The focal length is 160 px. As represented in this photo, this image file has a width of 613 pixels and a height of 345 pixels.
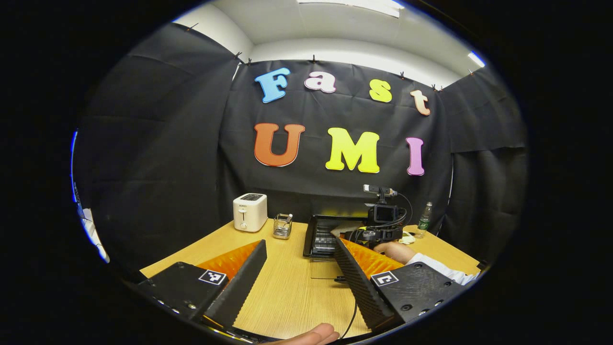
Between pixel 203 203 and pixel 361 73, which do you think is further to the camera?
pixel 361 73

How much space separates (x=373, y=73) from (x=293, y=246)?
1.41 m

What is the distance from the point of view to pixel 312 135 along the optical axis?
889mm

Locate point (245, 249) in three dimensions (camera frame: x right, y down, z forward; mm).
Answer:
(-53, 74, 114)

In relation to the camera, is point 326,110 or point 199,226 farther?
point 326,110

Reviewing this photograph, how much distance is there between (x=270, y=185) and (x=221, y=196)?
347 millimetres

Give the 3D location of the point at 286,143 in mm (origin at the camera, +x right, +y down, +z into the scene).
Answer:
(-111, -213, 887)

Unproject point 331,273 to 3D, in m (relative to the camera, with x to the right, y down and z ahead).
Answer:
(0.080, 0.332, 0.363)

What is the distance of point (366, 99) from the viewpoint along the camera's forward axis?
0.88 m

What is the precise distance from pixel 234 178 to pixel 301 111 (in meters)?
0.64

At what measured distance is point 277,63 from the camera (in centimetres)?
89.8

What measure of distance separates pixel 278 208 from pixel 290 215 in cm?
22.8

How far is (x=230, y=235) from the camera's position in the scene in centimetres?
52.4

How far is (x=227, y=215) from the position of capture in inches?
34.87

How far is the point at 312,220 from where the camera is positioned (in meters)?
0.43

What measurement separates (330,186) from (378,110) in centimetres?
68.4

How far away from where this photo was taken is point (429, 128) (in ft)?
2.65

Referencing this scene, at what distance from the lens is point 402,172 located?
84.8cm

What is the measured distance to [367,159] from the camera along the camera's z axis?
87.2 centimetres

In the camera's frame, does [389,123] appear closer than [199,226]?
No

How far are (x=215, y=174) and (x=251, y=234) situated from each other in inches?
19.82
